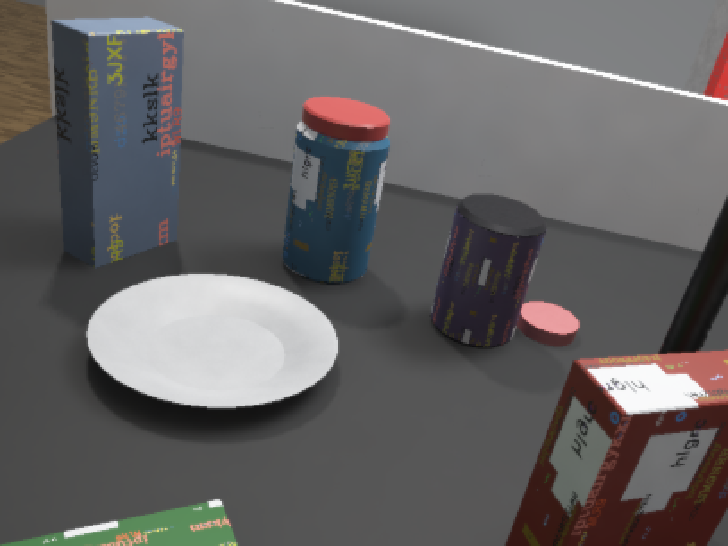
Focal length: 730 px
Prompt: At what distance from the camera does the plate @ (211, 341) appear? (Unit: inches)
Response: Around 21.5in

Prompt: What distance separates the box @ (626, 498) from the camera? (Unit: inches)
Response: Around 11.7in

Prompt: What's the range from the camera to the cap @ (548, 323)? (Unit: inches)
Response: Around 24.9in

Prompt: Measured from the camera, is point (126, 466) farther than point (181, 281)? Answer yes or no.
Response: No

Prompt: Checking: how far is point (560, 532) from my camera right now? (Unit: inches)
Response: Around 12.0in

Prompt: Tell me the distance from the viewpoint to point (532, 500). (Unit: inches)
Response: Around 12.8in

